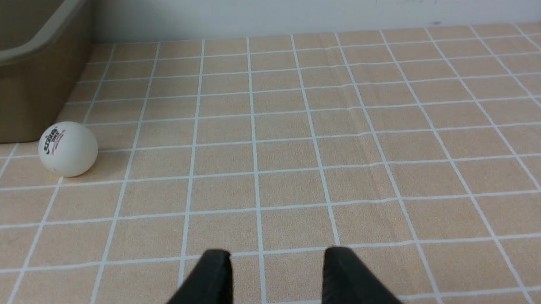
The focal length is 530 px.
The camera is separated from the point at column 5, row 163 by 15.9 in.
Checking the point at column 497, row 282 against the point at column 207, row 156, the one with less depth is the point at column 497, row 282.
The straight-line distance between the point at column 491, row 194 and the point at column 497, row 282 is 3.0 in.
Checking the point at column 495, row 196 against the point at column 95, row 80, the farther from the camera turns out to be the point at column 95, row 80.
